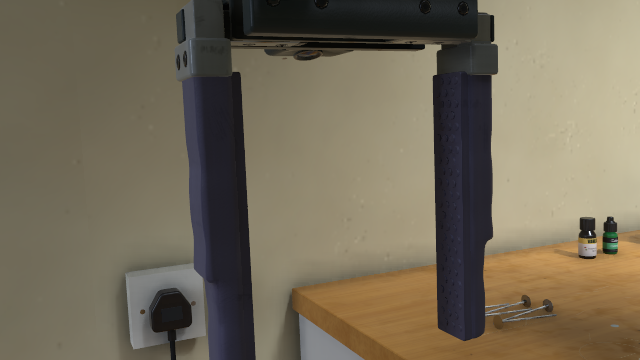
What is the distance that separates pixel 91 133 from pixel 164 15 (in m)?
0.17

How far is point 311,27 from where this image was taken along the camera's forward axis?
173mm

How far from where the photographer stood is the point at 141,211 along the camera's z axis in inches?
28.11

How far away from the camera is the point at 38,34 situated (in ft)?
2.14

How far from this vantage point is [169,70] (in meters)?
0.72

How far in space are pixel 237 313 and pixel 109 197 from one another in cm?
56.3

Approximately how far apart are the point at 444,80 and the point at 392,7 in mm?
45

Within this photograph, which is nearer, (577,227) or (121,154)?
(121,154)

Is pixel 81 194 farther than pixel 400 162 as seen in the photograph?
No

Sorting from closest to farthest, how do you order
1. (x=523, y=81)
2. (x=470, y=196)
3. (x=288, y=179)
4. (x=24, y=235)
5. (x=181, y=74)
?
1. (x=181, y=74)
2. (x=470, y=196)
3. (x=24, y=235)
4. (x=288, y=179)
5. (x=523, y=81)

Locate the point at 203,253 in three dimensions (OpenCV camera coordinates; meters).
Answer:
(-0.035, 0.022, 0.179)

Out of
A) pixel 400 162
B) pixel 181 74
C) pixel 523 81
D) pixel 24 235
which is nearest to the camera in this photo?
pixel 181 74

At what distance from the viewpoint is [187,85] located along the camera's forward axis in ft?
0.58

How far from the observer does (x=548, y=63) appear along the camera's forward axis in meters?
0.97

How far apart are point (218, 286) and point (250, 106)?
601mm

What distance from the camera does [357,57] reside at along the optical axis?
82.3 cm

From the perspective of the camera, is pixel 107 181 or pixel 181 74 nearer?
pixel 181 74

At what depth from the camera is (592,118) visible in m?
1.03

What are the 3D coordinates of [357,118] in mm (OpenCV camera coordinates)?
(53, -86, 831)

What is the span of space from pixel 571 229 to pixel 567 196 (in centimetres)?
6.0

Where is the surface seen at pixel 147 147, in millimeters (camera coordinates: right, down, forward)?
(-208, -39, 711)

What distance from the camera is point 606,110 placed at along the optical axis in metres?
1.04

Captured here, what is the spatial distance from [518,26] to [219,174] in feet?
2.87
